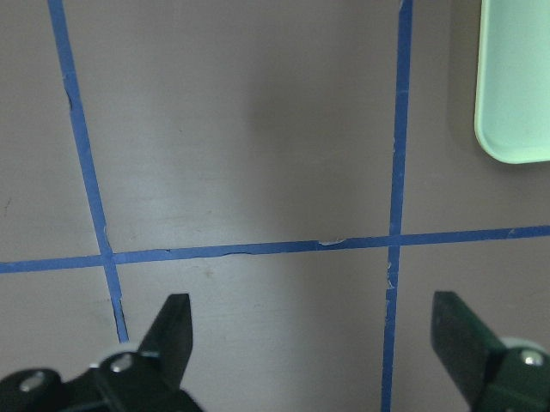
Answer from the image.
I'm checking: the point at x=375, y=15 further than 0.5 m from the camera?

no

I'm checking: the point at x=320, y=23 further than 0.15 m from the camera?

yes

I'm checking: the point at x=45, y=378 further than 0.2 m from the camera?

no

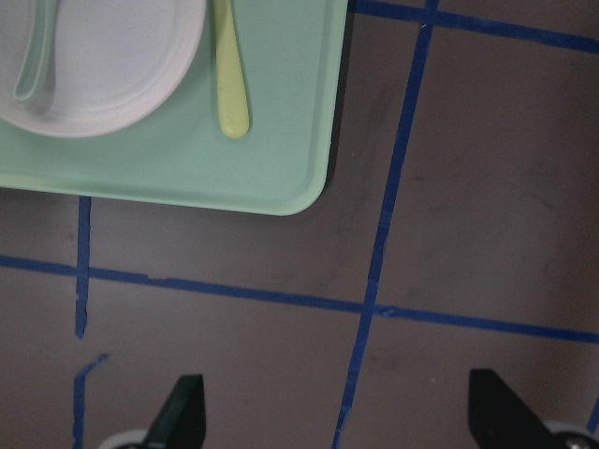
I'm checking: the point at x=550, y=267 further than 0.77 m from the camera?

no

I'm checking: the point at x=197, y=343 further than 0.81 m from the camera?

no

I'm checking: the point at x=141, y=308 further than 0.2 m from the camera?

yes

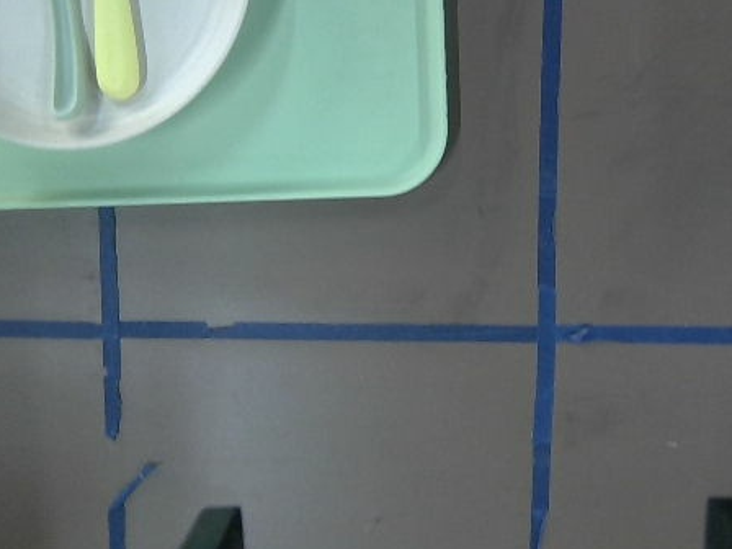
I'm checking: the point at x=267, y=446 further than 0.3 m from the camera?

yes

I'm checking: the point at x=553, y=46 further than 0.2 m from the camera?

yes

I'm checking: the point at x=638, y=494 further than 0.2 m from the camera?

yes

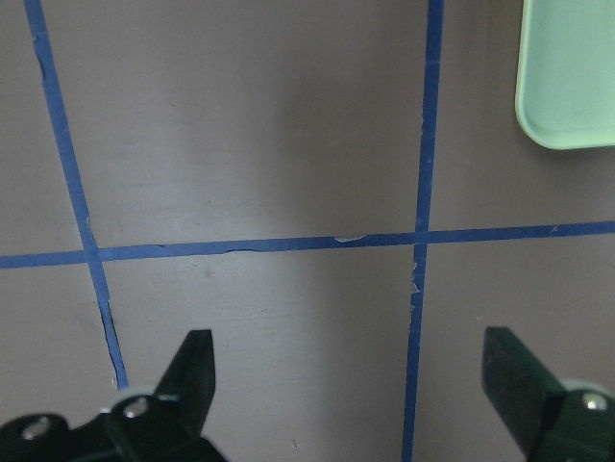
I'm checking: the point at x=184, y=46 further than 0.6 m from the camera?

no

I'm checking: the point at x=33, y=262 further than 0.6 m from the camera?

no

I'm checking: the point at x=381, y=243 further than 0.2 m from the camera?

yes

